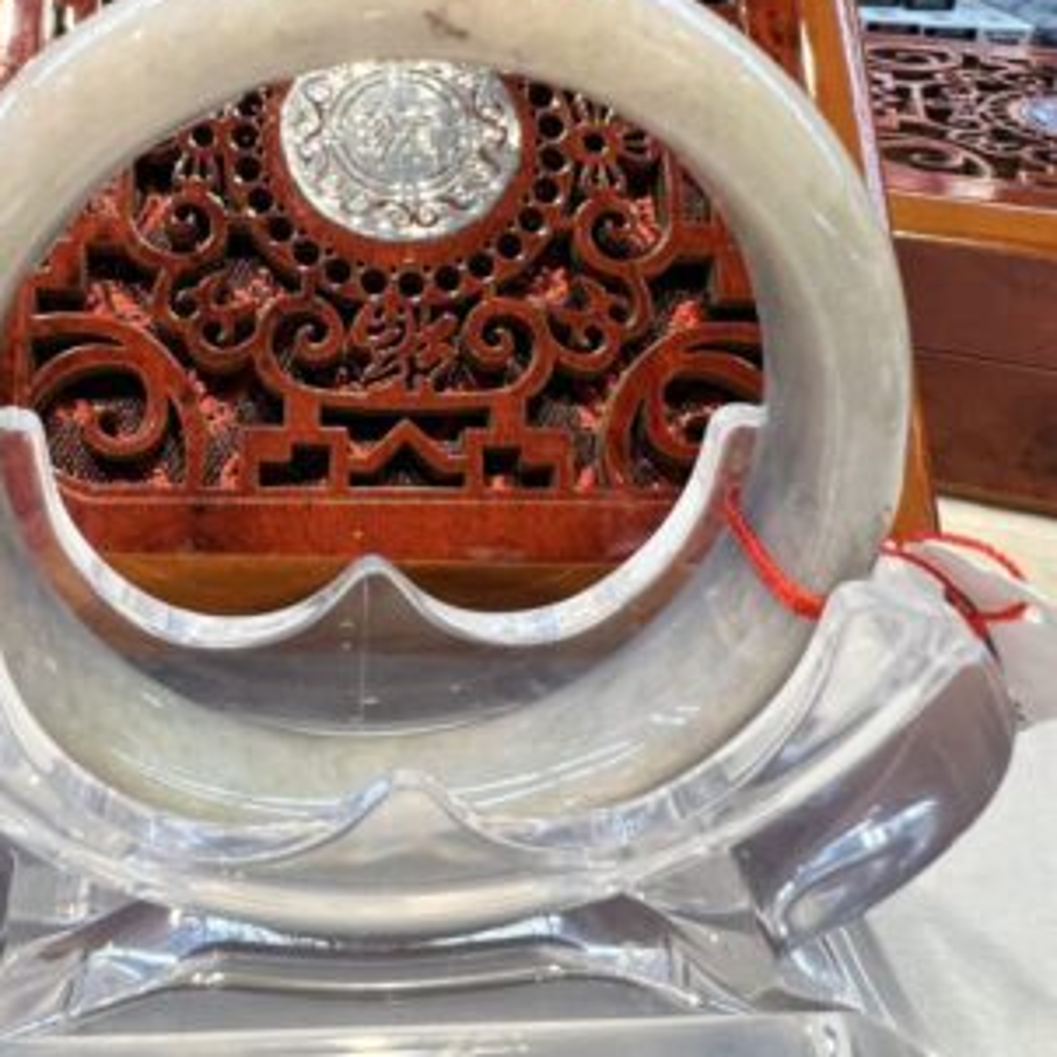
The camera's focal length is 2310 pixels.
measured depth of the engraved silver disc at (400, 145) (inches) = 9.1
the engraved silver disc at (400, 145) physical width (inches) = 0.9
